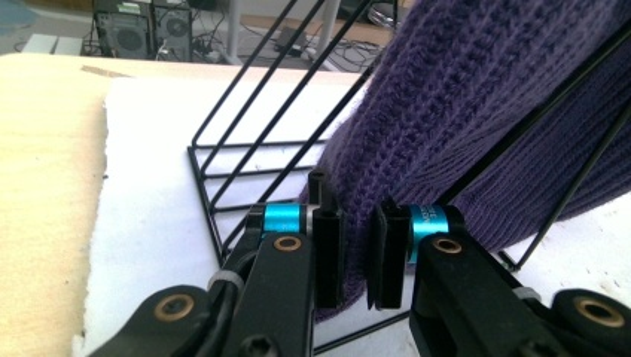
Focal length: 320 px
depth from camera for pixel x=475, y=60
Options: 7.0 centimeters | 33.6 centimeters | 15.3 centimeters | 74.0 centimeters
7.0 centimeters

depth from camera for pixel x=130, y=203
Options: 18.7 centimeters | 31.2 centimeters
18.7 centimeters

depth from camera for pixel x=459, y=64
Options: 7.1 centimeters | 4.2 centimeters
7.1 centimeters

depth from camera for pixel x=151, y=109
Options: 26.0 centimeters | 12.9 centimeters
26.0 centimeters

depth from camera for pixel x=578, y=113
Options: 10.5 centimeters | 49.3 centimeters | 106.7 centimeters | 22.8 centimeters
10.5 centimeters

